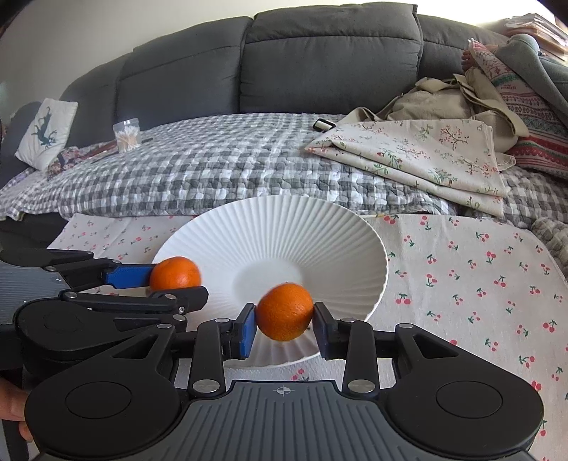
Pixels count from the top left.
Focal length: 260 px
Which is more close to camera, pixel (462, 304) or pixel (162, 213)? Pixel (462, 304).
distance camera pixel (312, 198) 0.328 metres.
How much farther from the viewer is pixel (452, 62) than pixel (442, 139)? 0.165 metres.
Find out if pixel (445, 148) is farther than 0.5 metres from the camera
True or false? False.
How far is pixel (258, 179) from me, looking through this camera? 0.354 metres.
